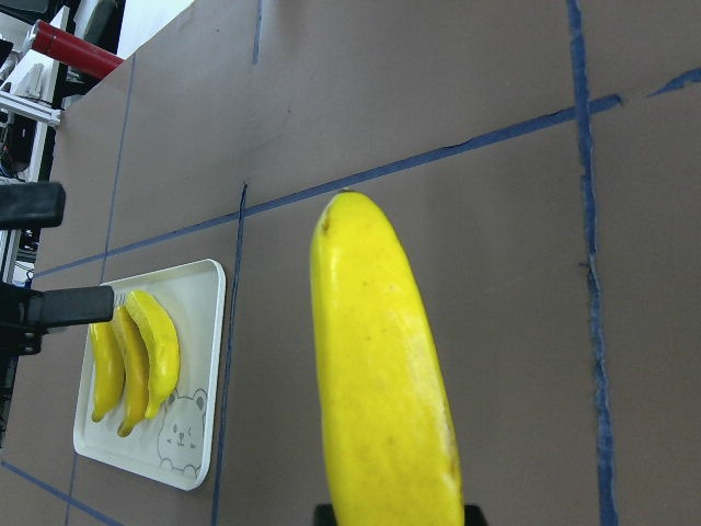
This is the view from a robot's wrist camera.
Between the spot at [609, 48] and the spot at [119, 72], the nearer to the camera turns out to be the spot at [609, 48].
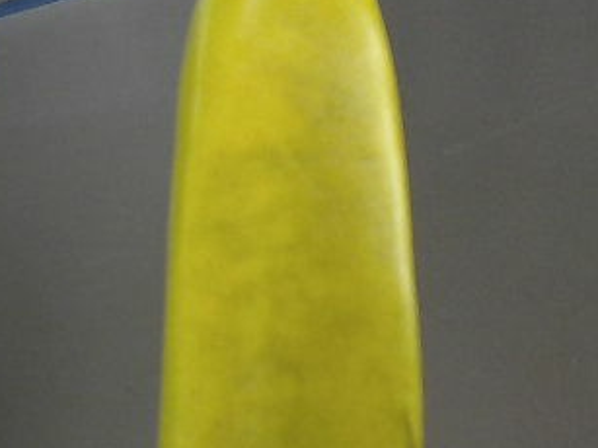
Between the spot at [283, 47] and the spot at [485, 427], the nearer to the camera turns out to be the spot at [283, 47].
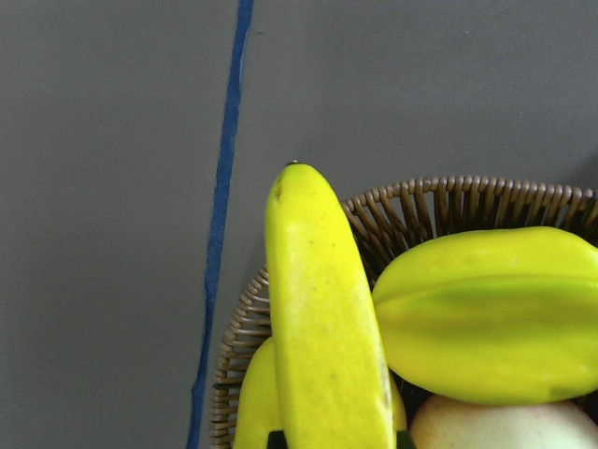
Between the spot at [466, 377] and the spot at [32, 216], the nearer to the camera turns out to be the spot at [466, 377].
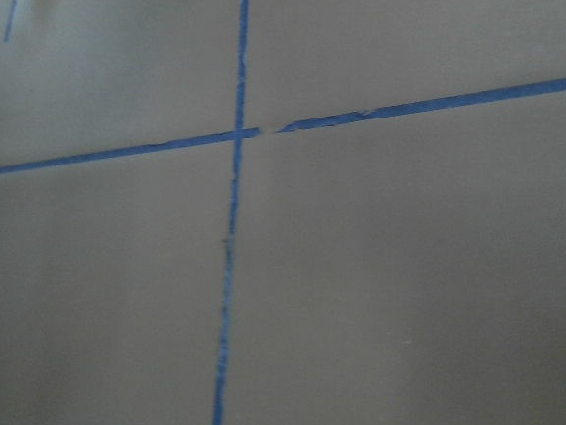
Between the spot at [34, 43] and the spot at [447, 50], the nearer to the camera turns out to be the spot at [447, 50].
